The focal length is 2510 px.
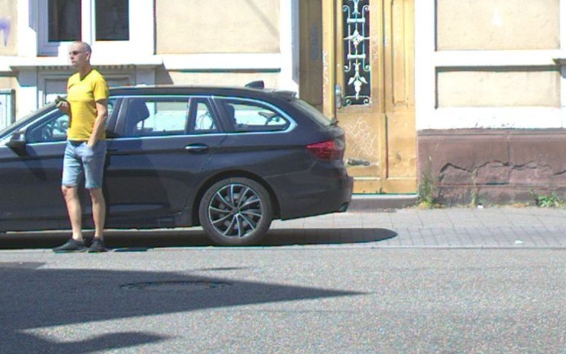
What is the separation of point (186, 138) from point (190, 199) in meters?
0.56

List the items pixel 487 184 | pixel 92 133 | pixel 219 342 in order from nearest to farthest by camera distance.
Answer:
pixel 219 342
pixel 92 133
pixel 487 184

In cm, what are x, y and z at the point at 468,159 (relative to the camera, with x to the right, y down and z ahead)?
(204, -19, 2767)

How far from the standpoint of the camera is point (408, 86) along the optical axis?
1104 inches

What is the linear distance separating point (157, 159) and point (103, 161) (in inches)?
22.3

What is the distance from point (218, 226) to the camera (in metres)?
23.3

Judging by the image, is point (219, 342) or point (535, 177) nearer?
point (219, 342)

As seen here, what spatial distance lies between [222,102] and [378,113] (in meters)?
5.01

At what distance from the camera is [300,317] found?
51.0ft

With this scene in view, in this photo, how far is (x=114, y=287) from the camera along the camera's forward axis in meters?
17.8

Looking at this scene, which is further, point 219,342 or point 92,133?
point 92,133

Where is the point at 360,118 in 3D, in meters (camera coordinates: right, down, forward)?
(0.86, -0.65, 28.06)

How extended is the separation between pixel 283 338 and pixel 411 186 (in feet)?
44.9

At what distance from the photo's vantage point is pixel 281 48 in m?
27.8

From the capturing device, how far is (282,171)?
23.0m

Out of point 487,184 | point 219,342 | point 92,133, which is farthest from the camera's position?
point 487,184

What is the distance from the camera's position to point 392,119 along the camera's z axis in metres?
28.1

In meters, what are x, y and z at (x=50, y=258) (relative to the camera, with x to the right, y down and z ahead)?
(-2.02, 0.70, 21.87)

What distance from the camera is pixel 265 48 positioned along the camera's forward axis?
27798 mm

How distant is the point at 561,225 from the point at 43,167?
5.44 m

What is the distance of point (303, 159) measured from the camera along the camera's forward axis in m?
23.1

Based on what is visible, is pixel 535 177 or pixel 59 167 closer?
pixel 59 167

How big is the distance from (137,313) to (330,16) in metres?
12.5
